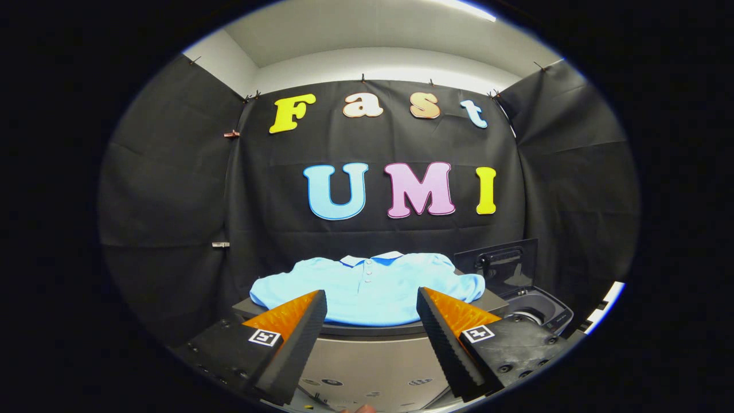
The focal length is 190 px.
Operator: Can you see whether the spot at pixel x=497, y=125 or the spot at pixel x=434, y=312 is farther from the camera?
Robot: The spot at pixel x=497, y=125 is farther.
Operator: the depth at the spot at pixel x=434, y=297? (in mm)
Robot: 123 mm or so.
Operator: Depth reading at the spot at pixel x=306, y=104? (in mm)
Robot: Approximately 936 mm.
